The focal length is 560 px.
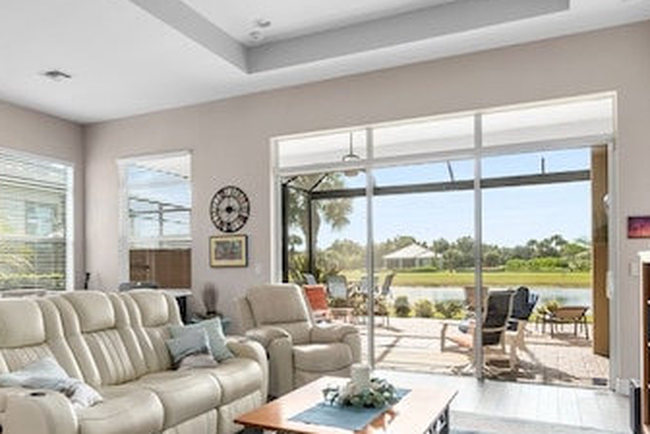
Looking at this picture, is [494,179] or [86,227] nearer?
[494,179]

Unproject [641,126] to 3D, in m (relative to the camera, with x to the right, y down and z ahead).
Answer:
(2.54, -0.70, 5.01)

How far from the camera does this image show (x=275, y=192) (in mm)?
6319

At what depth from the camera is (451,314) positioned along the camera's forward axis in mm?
5652

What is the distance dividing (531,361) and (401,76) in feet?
9.82

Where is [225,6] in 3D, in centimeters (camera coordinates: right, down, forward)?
(-88, -176, 484)

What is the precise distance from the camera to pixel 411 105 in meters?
5.71

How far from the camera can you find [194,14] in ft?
16.1

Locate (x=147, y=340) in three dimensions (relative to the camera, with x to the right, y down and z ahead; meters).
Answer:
(-1.25, 0.87, 3.73)

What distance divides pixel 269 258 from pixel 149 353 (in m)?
2.63

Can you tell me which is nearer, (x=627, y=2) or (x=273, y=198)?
(x=627, y=2)

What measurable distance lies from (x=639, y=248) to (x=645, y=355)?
1.48m

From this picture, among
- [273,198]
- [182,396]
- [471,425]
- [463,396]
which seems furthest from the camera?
[273,198]

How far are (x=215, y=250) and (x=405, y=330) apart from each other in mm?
2343

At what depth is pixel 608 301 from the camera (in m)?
5.15

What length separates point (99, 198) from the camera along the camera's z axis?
719cm

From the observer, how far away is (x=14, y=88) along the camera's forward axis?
5.80m

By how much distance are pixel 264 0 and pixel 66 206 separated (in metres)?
4.08

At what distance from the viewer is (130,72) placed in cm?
551

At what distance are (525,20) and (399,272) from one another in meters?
2.49

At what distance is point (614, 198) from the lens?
16.7 feet

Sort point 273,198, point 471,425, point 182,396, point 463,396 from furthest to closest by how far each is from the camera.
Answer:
point 273,198
point 463,396
point 471,425
point 182,396

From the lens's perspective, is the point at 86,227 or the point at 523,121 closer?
the point at 523,121
